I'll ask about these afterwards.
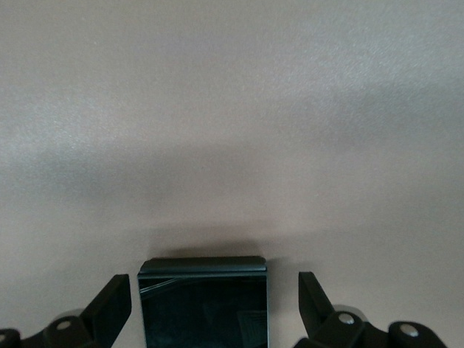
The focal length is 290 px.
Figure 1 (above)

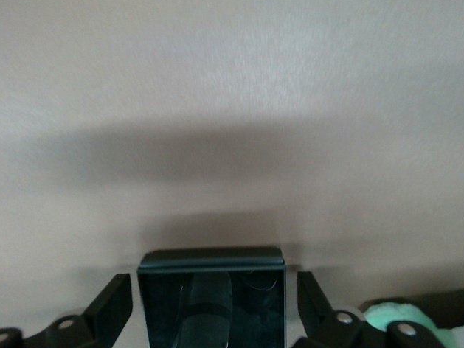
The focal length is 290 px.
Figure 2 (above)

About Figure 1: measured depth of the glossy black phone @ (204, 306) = 15.0 cm
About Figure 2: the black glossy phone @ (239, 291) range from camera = 14.2 cm
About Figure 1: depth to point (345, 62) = 14.8 cm
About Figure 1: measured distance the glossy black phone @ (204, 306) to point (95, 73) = 13.7 cm
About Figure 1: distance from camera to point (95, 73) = 15.2 cm
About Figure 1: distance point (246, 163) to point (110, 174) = 7.7 cm
